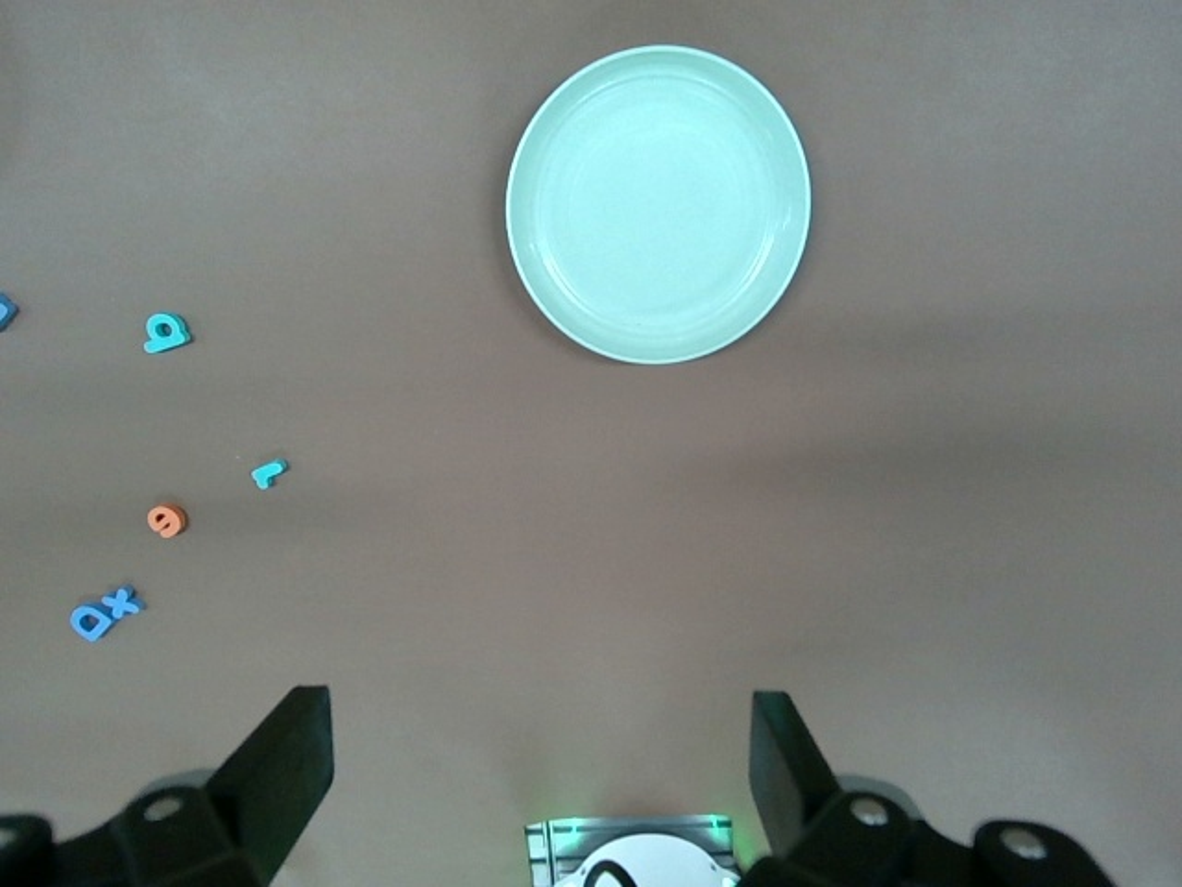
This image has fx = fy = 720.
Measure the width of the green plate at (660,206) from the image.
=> Around 19.8 cm.
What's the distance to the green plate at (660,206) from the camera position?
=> Around 48.3 cm.
